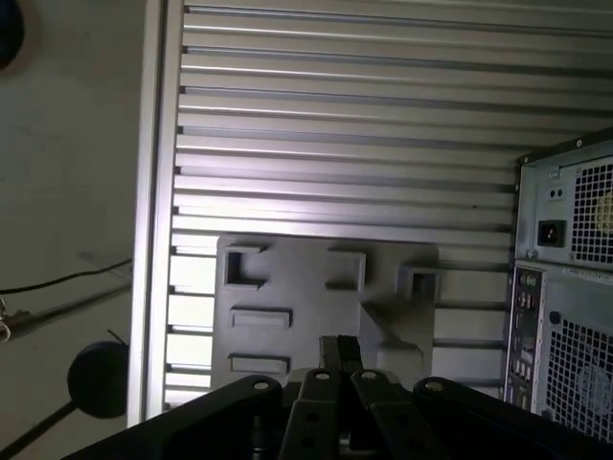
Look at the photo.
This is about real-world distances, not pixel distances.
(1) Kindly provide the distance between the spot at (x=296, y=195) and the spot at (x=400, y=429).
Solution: 30.4 cm
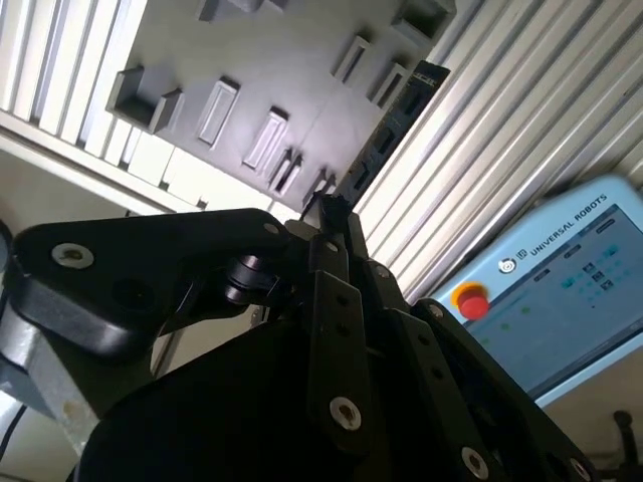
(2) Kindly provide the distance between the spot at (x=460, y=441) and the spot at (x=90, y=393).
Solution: 6.0 cm
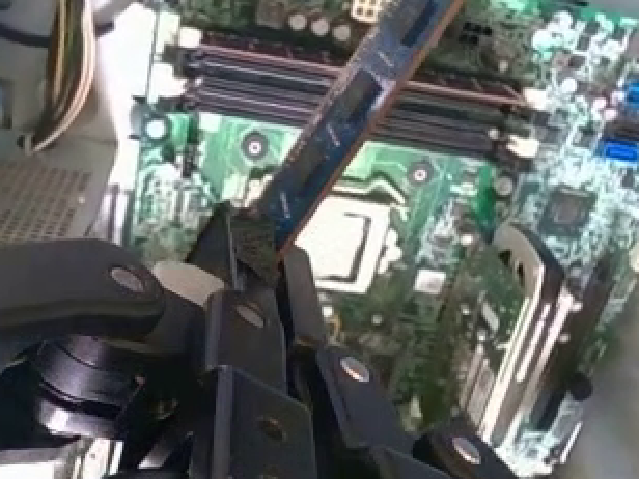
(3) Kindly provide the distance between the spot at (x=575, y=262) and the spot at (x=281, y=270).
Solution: 28.1 cm
